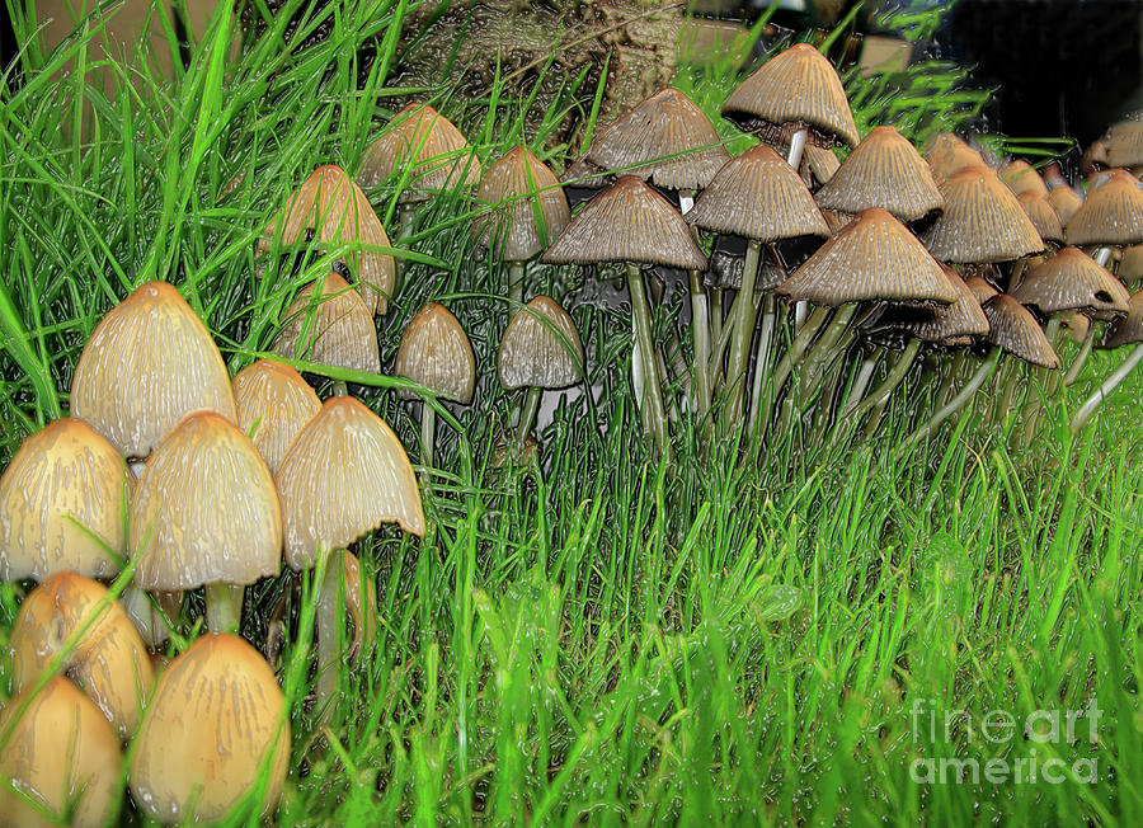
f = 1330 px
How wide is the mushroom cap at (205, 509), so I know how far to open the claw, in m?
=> 0.028
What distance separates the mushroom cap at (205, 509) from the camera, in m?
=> 0.243
